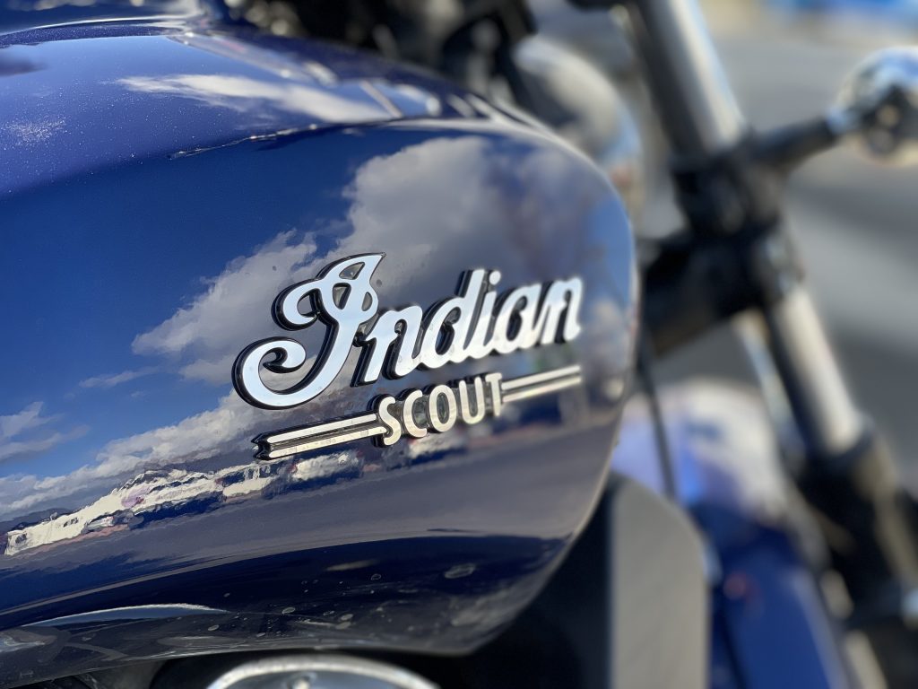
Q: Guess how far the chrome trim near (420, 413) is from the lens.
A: Maybe 69.4 centimeters.
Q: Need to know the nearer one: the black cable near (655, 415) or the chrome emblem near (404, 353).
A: The chrome emblem.
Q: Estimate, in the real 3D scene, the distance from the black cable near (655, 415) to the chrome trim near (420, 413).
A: Close to 39.3 centimeters.
